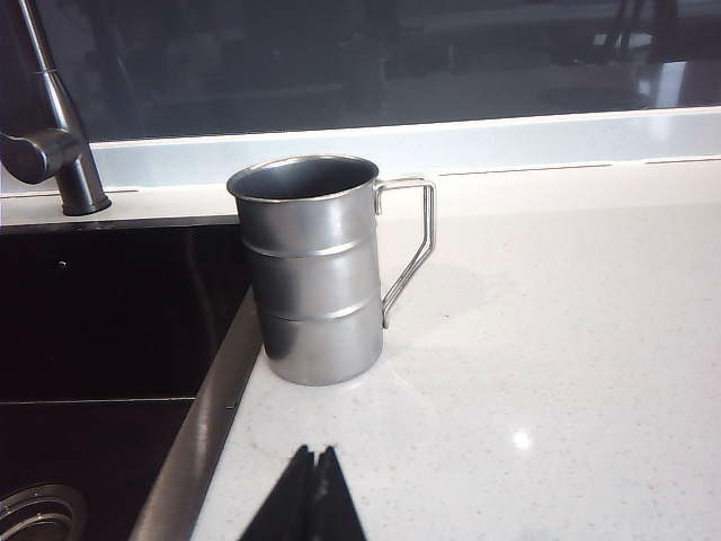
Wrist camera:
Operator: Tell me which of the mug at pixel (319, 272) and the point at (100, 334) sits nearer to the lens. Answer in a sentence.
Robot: Out of the mug at pixel (319, 272) and the point at (100, 334), closest to the camera is the mug at pixel (319, 272).
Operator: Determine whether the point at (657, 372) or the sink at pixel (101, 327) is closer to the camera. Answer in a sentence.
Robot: Of the sink at pixel (101, 327) and the point at (657, 372), the one nearer the lens is the point at (657, 372).
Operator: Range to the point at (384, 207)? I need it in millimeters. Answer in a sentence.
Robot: The z-distance from the camera to the point at (384, 207) is 504 mm.
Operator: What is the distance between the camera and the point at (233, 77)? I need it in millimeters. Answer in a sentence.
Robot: Looking through the camera, the point at (233, 77) is about 566 mm away.
